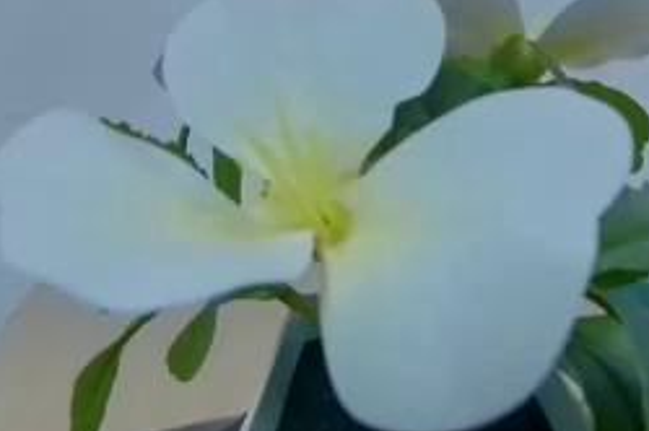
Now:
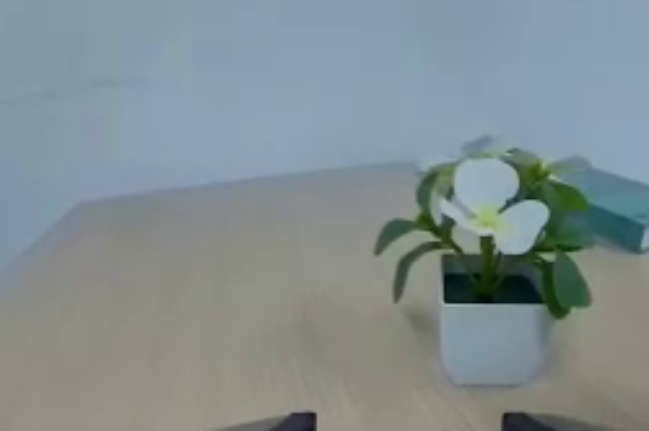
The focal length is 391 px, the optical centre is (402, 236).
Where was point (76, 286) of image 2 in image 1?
[58, 416]
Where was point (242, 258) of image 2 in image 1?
[250, 371]
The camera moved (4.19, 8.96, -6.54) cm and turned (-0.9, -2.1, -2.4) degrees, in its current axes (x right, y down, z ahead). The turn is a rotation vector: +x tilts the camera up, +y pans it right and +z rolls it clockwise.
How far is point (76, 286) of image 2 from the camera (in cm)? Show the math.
Same point in image 1: (58, 416)
Lens distortion: too large to triangulate
Depth by eye: about 34.0 cm
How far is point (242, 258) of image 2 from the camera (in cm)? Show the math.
Same point in image 1: (250, 371)
Lens distortion: too large to triangulate
Depth by eye: about 41.0 cm
